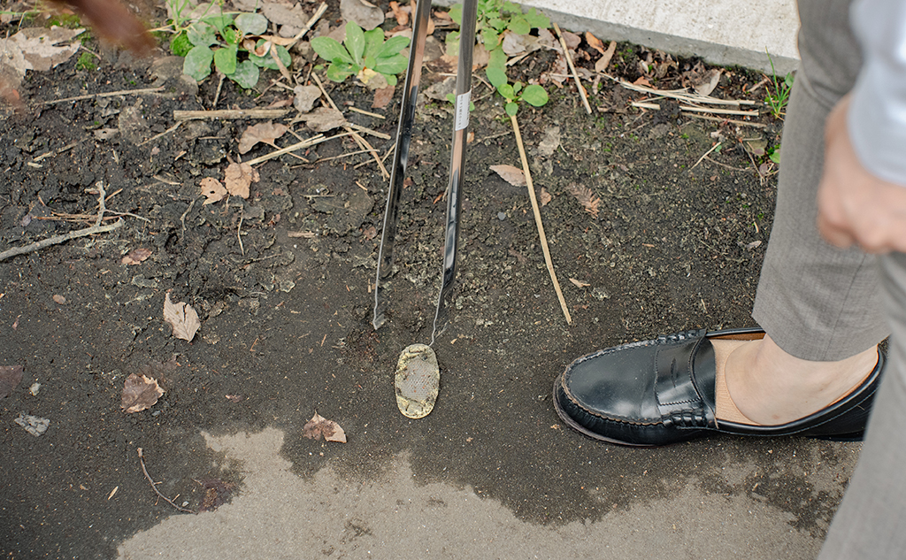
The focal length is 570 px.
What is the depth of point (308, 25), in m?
2.23
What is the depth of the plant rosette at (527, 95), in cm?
208.4
